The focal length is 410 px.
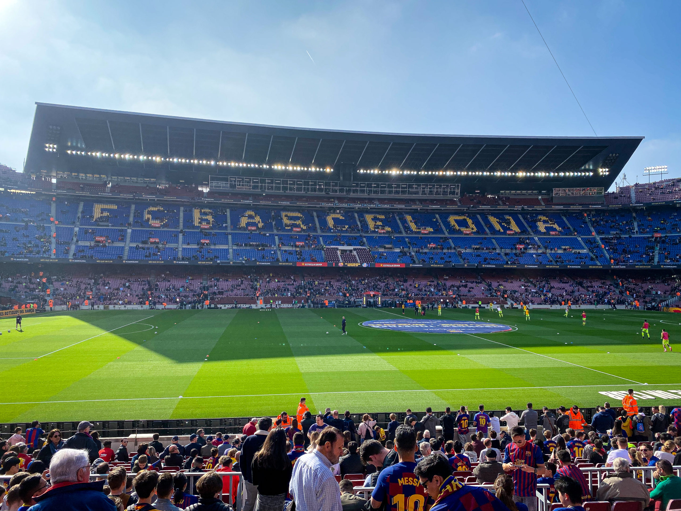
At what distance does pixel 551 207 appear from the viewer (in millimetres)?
78875

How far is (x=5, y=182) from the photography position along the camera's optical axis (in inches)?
2403

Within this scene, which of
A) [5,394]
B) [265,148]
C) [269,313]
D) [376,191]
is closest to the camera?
[5,394]

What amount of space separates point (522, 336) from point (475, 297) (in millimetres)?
29788

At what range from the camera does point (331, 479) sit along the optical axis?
12.4 ft

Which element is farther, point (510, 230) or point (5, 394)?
point (510, 230)

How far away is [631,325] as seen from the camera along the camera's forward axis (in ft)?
133

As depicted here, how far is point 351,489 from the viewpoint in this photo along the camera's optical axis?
4336 mm

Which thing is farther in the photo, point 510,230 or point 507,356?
point 510,230

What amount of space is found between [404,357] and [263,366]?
8.57m

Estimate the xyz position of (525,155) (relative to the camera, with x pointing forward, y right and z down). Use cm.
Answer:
(6912, 3146, -1700)

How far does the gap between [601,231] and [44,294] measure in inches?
3519

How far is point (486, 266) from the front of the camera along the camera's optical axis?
67562 millimetres

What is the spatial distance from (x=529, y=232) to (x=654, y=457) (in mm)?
73249

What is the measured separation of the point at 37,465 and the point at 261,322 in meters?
34.4

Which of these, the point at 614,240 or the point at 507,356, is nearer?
the point at 507,356

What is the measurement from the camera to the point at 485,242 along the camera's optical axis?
72.5 m

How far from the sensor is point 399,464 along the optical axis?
13.9ft

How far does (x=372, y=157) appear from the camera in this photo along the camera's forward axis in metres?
69.2

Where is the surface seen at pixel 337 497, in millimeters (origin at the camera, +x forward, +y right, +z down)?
(3775, -23, 2246)

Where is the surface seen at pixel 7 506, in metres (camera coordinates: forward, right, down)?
(4.26, -3.48, 2.63)

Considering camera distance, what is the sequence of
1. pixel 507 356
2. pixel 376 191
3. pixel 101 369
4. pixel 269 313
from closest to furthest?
pixel 101 369, pixel 507 356, pixel 269 313, pixel 376 191

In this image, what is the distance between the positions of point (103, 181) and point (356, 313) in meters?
51.7
